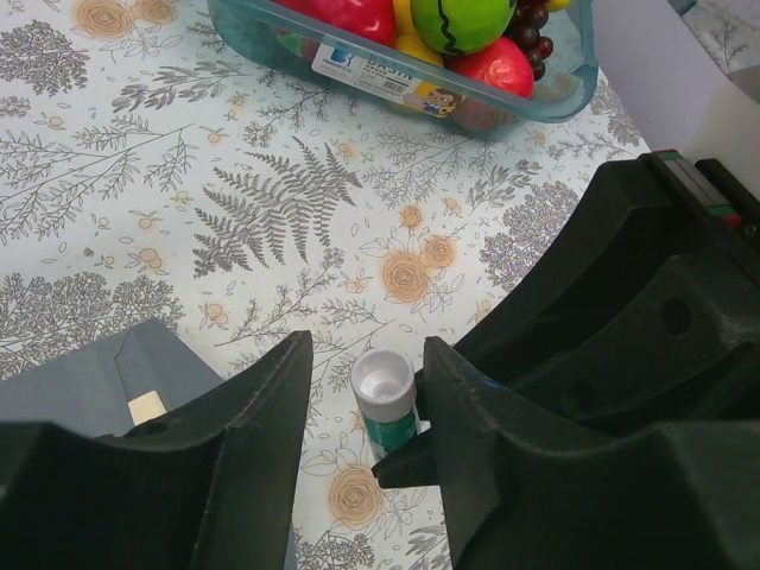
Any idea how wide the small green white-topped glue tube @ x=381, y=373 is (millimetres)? Probably around 17 mm.
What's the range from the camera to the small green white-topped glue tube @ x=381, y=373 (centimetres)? 14.2 cm from the camera.
